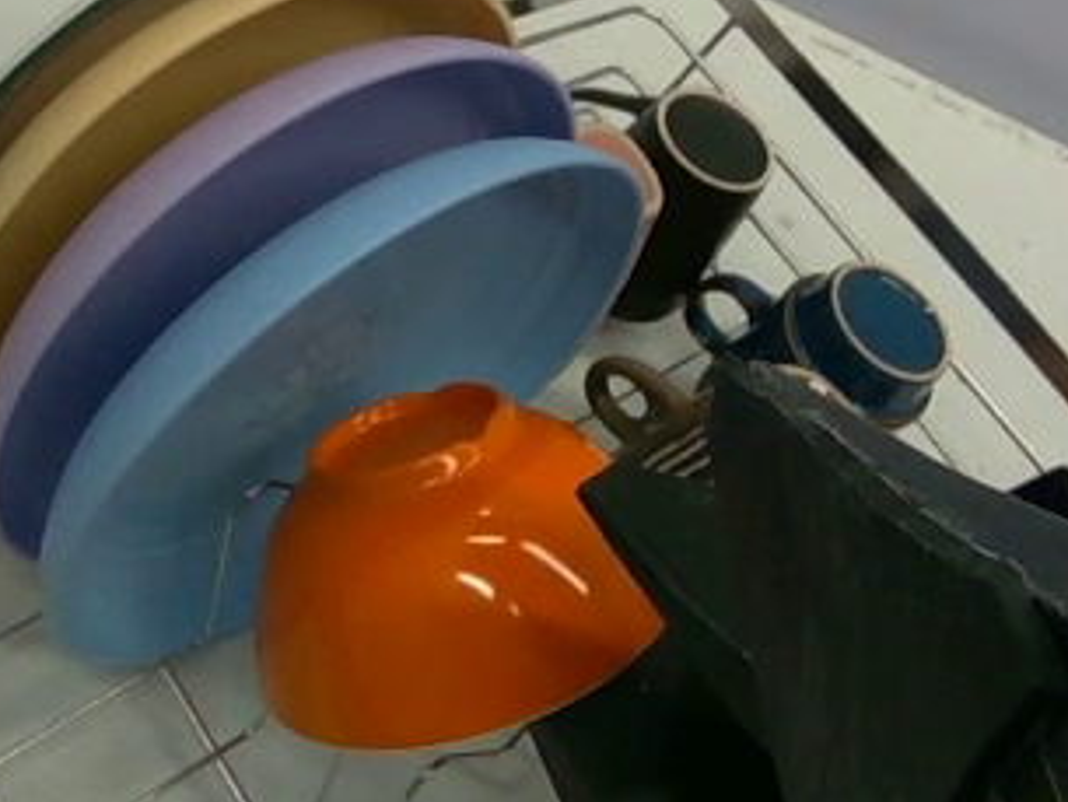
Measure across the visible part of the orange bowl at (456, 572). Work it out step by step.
Real size ≈ 9.1 cm
Edge pixels: (383, 405), (488, 732)
Size in pixels = √((488 - 383)² + (732 - 405)²) = 343 px
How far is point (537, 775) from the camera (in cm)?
45.0
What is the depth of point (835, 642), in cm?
11.1
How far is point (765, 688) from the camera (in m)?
0.13
